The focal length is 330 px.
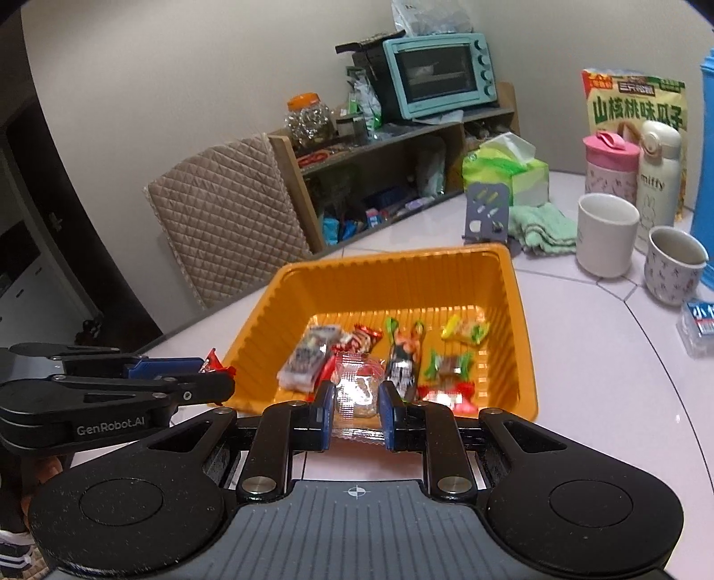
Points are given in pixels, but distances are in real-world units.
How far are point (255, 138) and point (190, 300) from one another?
763mm

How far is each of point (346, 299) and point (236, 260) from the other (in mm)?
772

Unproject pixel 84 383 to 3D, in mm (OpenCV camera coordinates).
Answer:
(-124, 34, 112)

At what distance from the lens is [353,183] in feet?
4.35

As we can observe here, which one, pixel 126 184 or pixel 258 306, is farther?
pixel 126 184

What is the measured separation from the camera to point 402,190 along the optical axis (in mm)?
1265

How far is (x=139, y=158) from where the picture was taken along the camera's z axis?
0.95 m

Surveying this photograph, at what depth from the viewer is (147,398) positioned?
4.95 inches

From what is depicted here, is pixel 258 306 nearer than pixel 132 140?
Yes

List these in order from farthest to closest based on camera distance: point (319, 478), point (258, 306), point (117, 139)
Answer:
point (117, 139), point (258, 306), point (319, 478)

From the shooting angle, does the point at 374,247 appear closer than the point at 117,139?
Yes

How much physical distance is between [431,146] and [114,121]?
3.936 feet

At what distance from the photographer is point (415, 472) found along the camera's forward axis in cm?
24.7

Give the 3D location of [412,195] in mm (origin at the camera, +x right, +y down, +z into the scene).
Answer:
(226, -450, 1272)

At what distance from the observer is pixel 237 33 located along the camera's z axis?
0.86 meters

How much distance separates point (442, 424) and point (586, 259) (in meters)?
0.39

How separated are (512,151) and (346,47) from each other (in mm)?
790

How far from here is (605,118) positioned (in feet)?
1.19

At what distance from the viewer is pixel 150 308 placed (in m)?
1.26

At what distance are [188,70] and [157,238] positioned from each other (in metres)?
0.67

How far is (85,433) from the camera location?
3.68 inches

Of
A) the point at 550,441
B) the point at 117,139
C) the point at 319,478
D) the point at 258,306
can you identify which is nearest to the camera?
the point at 550,441

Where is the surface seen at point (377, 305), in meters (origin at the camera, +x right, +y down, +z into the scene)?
(0.026, -0.004, 0.403)
